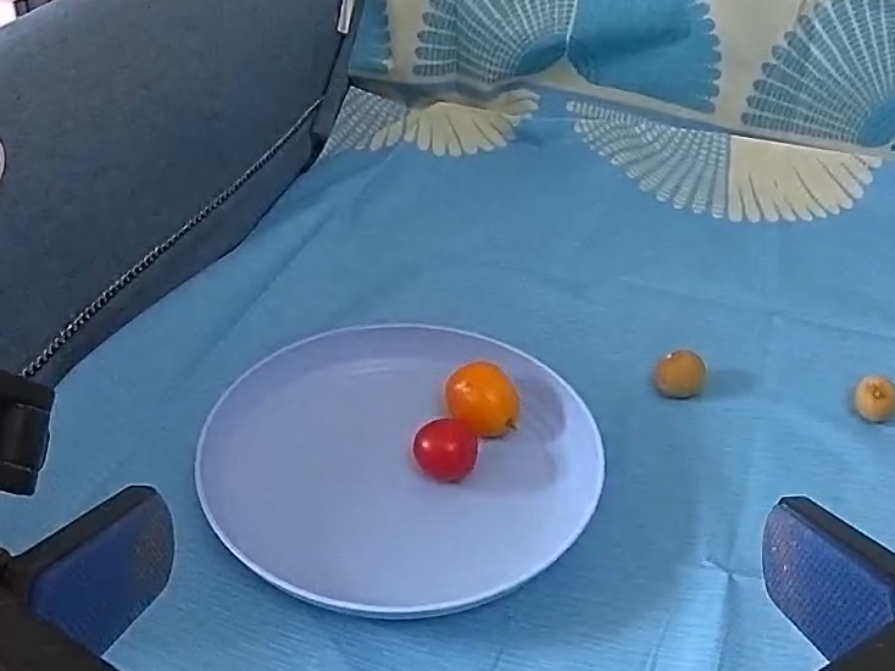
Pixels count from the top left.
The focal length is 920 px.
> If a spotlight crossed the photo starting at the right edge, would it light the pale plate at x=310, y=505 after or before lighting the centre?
after
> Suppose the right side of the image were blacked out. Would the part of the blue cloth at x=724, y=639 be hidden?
yes
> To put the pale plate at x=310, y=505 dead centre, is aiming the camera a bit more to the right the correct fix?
no
